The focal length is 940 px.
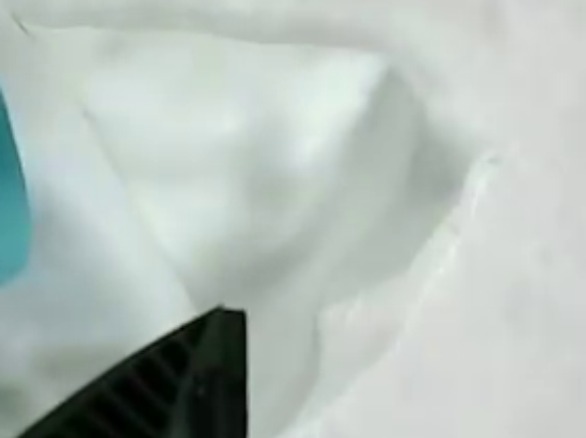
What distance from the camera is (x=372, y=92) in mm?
175

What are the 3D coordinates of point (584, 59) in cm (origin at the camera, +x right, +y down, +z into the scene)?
(5.6, -3.0, 17.9)

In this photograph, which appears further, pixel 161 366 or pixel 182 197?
pixel 182 197

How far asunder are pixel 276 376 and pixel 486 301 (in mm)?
48

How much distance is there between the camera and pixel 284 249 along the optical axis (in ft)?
0.623

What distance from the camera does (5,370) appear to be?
0.182 meters

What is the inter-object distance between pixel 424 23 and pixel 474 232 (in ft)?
0.148

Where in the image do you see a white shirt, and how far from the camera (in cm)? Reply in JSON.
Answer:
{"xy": [253, 186], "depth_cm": 18.3}

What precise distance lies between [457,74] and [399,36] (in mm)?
14

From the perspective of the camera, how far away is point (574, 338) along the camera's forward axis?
0.204 metres

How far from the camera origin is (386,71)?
176mm

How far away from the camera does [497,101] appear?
7.18 inches

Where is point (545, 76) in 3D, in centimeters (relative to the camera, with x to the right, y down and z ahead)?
(4.8, -2.7, 18.0)

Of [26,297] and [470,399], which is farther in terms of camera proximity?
[470,399]

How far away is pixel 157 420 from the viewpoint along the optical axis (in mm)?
111

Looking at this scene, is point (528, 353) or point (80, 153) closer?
point (80, 153)

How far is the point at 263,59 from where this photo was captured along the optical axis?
0.569 ft
